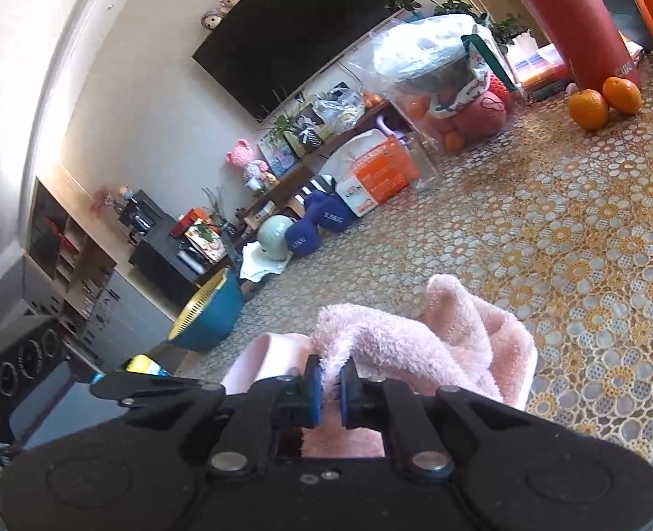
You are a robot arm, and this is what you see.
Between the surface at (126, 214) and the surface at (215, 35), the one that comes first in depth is the surface at (215, 35).
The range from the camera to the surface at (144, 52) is 6 feet.
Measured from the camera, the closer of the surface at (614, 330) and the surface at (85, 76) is the surface at (614, 330).
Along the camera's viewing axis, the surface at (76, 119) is 7 feet out.
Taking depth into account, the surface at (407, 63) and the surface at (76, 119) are 10 feet apart.
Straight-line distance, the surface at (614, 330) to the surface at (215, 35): 7 feet.
